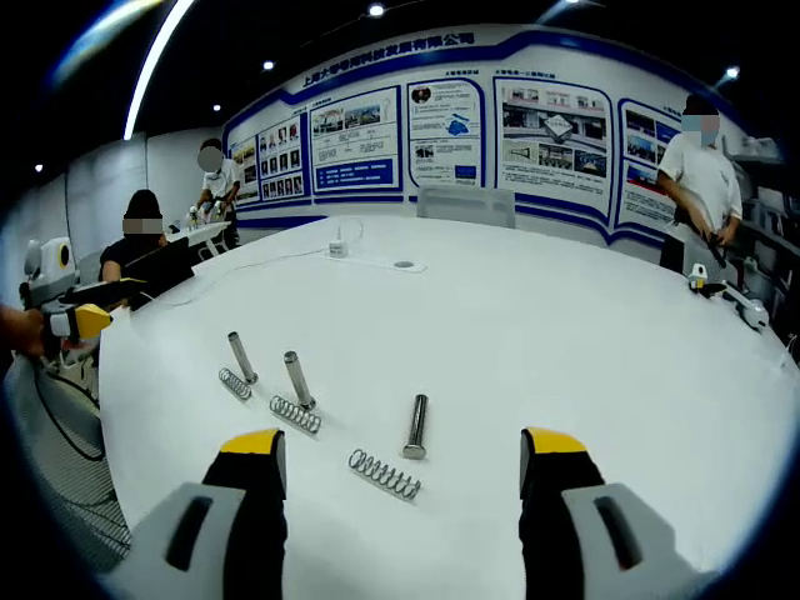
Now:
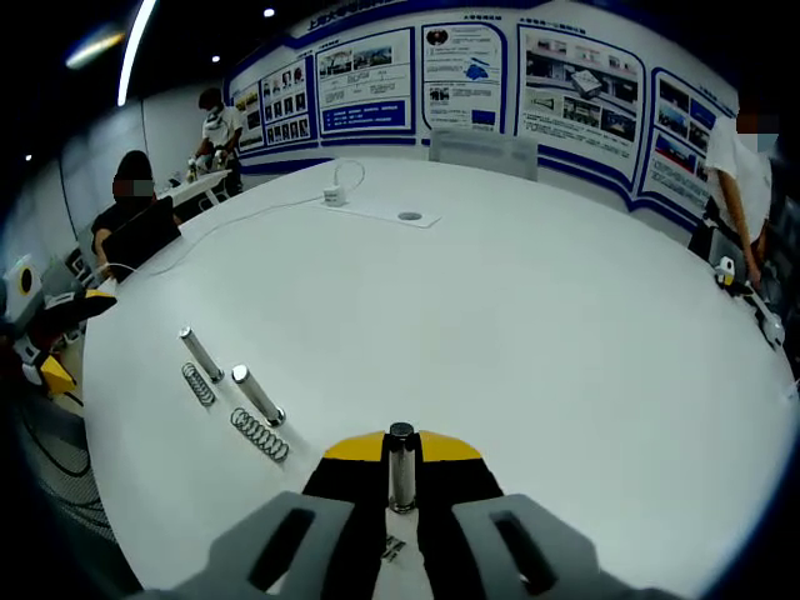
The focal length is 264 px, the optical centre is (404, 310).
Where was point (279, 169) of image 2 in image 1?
[274, 224]
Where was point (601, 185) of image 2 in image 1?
[578, 224]
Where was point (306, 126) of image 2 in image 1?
[300, 184]
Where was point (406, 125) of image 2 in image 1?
[394, 183]
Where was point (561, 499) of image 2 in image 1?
hidden
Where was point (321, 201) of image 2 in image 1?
[326, 253]
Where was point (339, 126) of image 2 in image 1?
[331, 184]
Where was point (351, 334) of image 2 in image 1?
[366, 347]
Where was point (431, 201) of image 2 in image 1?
[424, 251]
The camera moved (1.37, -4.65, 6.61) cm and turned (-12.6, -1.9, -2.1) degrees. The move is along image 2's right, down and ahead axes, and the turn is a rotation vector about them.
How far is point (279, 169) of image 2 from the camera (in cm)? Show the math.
In image 1: (274, 224)
Lens distortion: too large to triangulate
Depth ≈ 298.1 cm
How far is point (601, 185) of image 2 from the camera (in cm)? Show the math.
In image 1: (578, 224)
Lens distortion: too large to triangulate
Depth ≈ 134.5 cm
